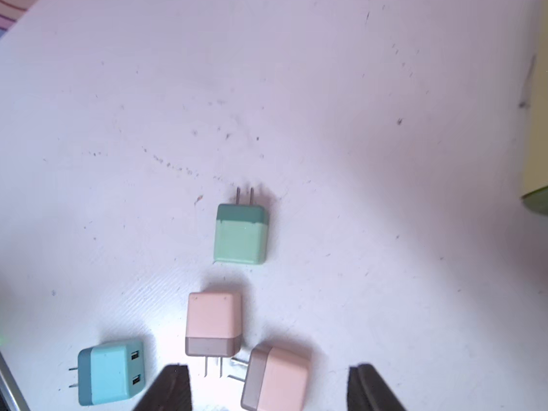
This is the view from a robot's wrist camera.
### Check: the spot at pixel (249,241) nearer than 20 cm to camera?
No.

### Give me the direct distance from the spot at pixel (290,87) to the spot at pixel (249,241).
~14.7 cm.

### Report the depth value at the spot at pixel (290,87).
~31.4 cm.

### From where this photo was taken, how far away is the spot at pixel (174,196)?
~31.4 cm.

